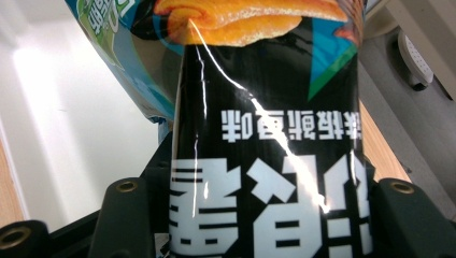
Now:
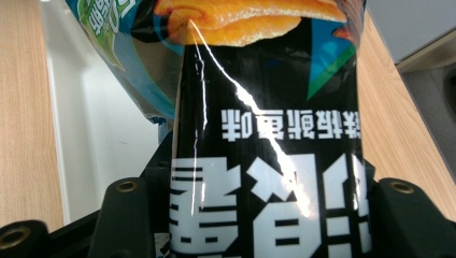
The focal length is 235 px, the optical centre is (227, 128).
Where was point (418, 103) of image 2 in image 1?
[367, 69]
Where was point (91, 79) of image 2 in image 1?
[23, 57]
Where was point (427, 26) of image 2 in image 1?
out of view
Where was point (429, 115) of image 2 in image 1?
[377, 79]
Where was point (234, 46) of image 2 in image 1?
moved
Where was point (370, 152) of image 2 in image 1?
hidden
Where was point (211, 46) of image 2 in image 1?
moved
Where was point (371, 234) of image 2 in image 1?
on the gripper
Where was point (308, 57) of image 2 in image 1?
moved
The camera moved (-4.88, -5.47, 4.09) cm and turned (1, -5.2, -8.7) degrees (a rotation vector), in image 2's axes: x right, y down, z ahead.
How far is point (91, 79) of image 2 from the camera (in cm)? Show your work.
In image 1: (23, 57)
Lens distortion: small
With the camera's turn undone = (23, 57) rotated by (-1, 5.2, 8.7) degrees = (70, 40)
Shift in y = 40 - 79 = -39 px
Pixels from centre = 40 - 128 = -88 px
Depth = (focal length * move down - pixels from centre * move ahead) / shift = (235 * (-5.47) - (-88) * 4.09) / (-39) = (-1285.45 - (-359.92)) / (-39) = -925.53 / (-39) = 23.7 cm
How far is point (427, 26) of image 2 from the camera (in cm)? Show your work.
In image 1: out of view, so can't triangulate
Depth by eye ≈ 107.4 cm
